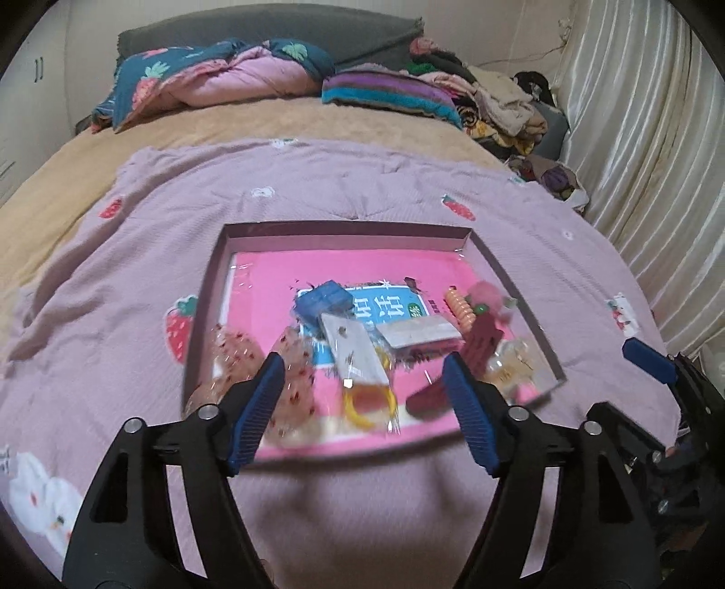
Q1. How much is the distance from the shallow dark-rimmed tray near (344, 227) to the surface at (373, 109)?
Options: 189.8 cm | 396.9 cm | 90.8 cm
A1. 90.8 cm

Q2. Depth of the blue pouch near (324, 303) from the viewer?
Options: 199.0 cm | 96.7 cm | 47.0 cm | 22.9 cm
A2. 22.9 cm

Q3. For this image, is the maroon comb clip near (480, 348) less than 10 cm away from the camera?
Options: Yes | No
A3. No

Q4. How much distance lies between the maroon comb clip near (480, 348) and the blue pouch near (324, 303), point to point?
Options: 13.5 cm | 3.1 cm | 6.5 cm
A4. 13.5 cm

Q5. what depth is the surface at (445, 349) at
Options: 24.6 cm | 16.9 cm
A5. 24.6 cm

